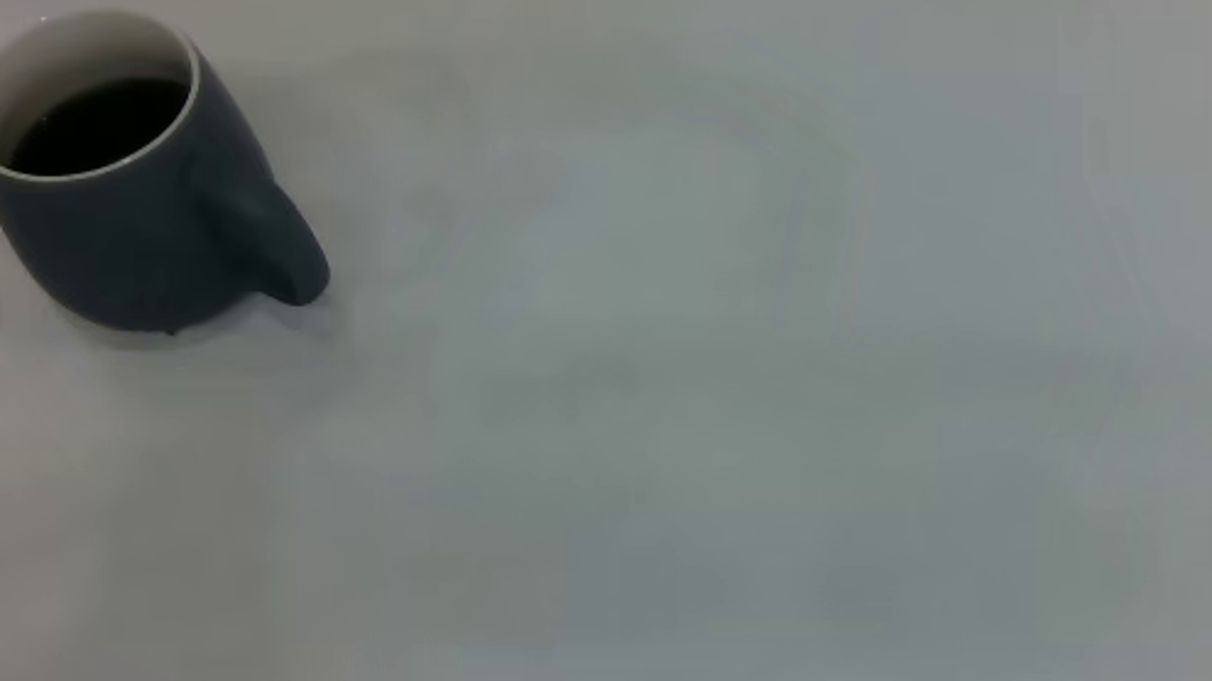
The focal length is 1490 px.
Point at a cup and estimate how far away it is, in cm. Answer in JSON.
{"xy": [123, 192], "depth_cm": 49.8}
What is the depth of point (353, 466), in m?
0.538
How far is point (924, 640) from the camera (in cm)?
50.8
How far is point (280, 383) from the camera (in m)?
0.555
